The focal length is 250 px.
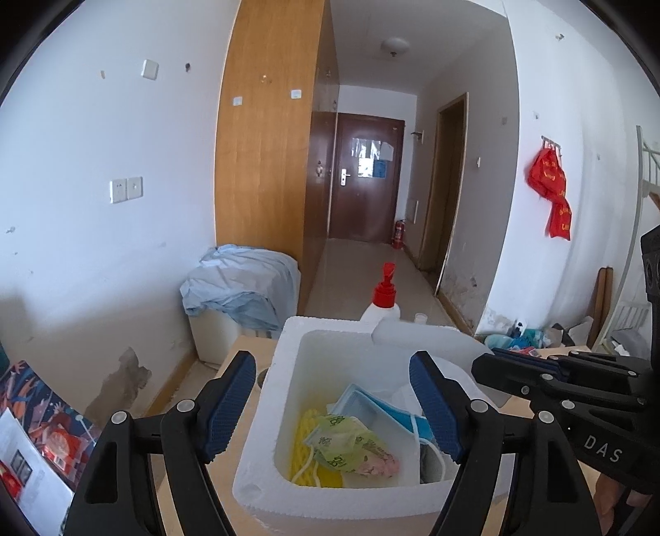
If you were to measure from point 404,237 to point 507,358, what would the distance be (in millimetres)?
3838

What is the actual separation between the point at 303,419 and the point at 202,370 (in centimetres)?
132.0

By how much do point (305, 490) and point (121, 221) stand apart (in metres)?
1.03

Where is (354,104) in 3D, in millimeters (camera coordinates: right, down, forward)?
(347, -2781, 3121)

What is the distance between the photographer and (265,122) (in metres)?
1.21

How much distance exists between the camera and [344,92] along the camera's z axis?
3037mm

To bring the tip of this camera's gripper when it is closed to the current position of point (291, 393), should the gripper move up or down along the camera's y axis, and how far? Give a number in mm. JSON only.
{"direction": "down", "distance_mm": 40}

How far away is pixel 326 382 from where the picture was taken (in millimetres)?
244

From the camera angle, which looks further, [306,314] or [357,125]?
[357,125]

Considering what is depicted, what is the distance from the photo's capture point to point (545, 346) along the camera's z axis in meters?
1.34

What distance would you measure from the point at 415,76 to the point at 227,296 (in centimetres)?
338.6

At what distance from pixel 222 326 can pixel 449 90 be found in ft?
9.88

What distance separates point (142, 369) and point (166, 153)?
97.9cm

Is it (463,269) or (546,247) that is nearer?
(546,247)

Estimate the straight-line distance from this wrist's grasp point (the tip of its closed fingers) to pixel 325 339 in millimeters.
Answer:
100

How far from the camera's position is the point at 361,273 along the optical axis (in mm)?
2783

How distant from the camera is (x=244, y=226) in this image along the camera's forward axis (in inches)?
58.78

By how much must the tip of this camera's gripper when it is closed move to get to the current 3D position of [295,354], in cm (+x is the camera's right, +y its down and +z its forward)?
(-2.8, 1.8, 6.4)

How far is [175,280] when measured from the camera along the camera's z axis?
3.660 feet

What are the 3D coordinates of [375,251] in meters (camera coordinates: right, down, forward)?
(0.629, -0.512, 3.585)

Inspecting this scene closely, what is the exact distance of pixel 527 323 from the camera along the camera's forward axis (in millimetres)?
1570

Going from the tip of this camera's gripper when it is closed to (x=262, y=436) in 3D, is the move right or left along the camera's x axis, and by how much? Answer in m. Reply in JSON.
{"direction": "left", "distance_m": 0.039}

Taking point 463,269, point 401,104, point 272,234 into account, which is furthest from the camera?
point 401,104

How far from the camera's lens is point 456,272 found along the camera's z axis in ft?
6.58

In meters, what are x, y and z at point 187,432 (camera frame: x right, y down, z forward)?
(-0.046, 0.046, 0.061)

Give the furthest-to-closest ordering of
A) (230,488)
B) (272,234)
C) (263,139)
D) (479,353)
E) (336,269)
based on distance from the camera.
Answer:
(336,269), (272,234), (263,139), (230,488), (479,353)

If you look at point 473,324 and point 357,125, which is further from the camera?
point 357,125
